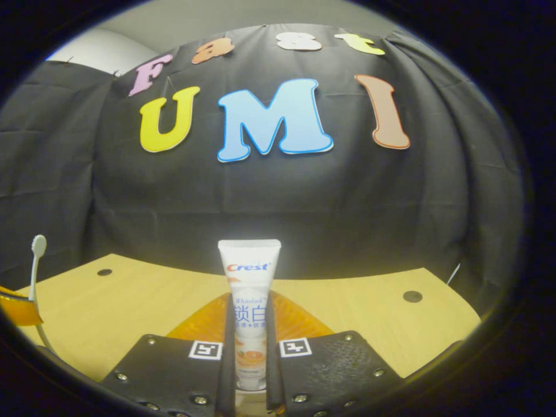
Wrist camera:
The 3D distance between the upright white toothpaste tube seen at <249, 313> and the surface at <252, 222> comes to 0.449 meters.
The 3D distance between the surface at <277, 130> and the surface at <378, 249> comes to 0.513 meters.
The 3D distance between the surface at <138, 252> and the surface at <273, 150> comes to 0.707 meters.
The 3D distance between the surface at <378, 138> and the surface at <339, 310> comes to 0.516 meters.
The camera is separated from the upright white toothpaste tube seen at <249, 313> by 0.114 meters.
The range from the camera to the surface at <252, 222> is 0.557 meters.
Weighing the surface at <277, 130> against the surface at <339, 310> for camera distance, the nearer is the surface at <339, 310>.
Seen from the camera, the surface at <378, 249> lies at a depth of 0.502 meters.
